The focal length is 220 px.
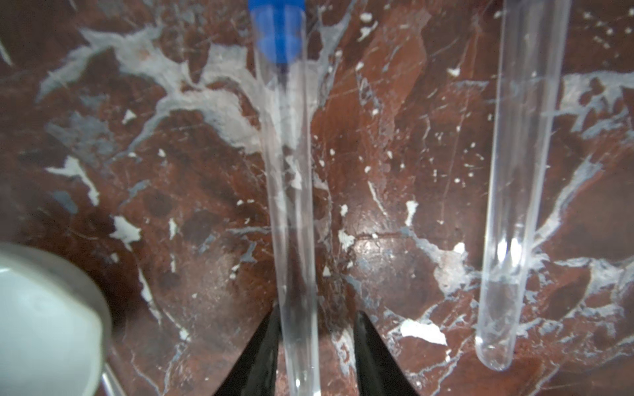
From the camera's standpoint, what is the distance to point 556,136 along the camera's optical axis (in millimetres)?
88

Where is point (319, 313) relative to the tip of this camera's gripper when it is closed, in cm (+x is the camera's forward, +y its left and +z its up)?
(0.4, -0.2, 0.3)

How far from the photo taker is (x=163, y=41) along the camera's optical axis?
68 millimetres

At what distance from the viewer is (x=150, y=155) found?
0.076 meters

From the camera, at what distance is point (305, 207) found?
85 mm

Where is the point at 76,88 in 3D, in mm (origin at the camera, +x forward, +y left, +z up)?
(69, 74, 31)

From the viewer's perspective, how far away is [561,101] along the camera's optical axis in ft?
0.277

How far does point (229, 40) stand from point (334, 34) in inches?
1.30

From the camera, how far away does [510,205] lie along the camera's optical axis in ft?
0.306

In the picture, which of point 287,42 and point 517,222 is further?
point 517,222

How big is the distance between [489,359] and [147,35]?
0.629 feet

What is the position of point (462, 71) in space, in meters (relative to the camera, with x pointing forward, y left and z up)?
(0.078, -0.052, 0.041)

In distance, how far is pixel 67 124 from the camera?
7.1 centimetres

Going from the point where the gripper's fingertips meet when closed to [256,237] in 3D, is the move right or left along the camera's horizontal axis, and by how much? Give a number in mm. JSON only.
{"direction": "left", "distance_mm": 22}

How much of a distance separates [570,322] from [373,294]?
0.354ft

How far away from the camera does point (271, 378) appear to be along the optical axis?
83mm

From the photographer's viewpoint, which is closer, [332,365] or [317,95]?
[317,95]

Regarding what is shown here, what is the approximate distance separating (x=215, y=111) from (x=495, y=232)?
12.0cm

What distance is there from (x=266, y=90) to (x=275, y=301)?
7.7 cm

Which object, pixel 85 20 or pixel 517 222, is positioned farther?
pixel 517 222

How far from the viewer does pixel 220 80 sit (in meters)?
0.072

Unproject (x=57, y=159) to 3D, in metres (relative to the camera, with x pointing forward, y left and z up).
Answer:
(0.073, 0.085, 0.012)

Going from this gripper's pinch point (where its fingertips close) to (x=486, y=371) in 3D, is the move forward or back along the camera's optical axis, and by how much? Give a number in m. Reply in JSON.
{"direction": "forward", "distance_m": 0.023}

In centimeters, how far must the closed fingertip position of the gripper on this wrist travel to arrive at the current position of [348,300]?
1.8

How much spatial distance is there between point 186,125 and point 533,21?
122 mm
